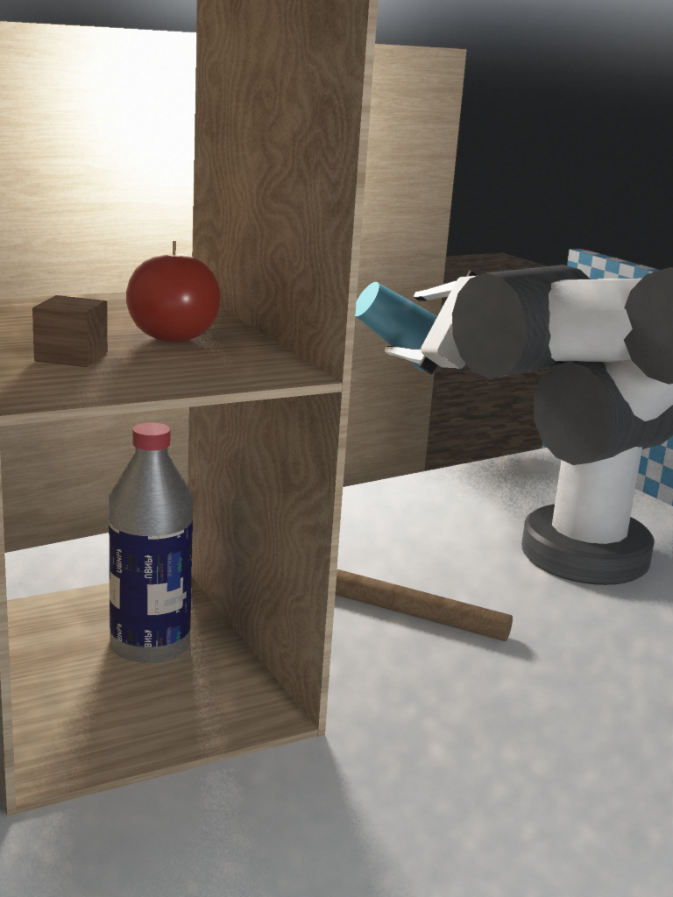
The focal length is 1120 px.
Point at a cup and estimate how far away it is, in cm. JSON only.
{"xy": [394, 317], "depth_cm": 135.0}
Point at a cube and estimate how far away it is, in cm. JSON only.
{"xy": [70, 330], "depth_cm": 75.6}
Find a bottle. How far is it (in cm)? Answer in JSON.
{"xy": [150, 553], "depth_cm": 90.4}
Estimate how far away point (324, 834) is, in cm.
76.5
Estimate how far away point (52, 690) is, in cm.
89.3
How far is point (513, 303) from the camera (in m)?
1.068
